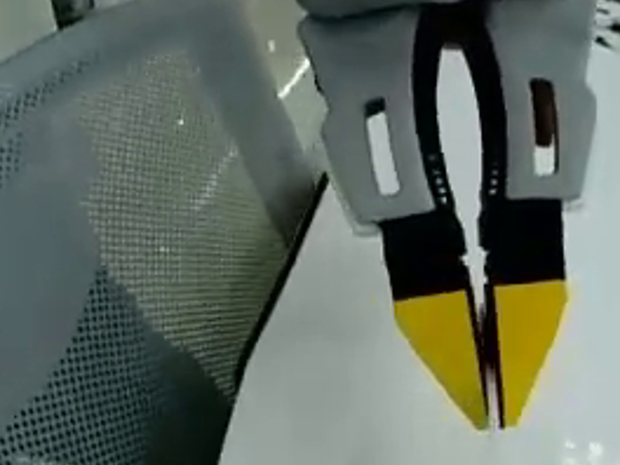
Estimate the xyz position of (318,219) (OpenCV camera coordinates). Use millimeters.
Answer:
(5, -8, 321)

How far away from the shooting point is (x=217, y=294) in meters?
0.281

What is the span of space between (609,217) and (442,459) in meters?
0.252

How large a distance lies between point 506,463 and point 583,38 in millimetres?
176

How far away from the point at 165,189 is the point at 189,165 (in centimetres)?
2.3

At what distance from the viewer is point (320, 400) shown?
22.0cm

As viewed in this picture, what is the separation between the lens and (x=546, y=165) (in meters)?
0.127

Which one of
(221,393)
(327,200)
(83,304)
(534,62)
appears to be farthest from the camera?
(327,200)

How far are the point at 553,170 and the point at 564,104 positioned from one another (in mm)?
20

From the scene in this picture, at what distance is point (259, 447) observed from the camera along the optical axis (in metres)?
0.203

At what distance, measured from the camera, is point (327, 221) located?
320mm

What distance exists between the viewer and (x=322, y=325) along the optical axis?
0.255 metres

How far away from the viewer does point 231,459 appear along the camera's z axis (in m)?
0.199

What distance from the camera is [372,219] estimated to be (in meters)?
0.143

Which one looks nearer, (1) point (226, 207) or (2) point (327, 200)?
(1) point (226, 207)

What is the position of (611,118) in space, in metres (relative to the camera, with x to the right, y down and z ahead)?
(0.334, -0.144, 0.485)

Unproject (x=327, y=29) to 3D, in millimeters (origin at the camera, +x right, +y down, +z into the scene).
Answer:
(1, -60, 139)

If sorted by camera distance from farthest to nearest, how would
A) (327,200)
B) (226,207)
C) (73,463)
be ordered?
(327,200) → (226,207) → (73,463)

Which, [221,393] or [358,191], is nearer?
[358,191]

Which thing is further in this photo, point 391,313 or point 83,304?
point 391,313

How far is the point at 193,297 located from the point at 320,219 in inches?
3.87

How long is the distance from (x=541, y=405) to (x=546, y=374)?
2.0cm

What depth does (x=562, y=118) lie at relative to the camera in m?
0.123
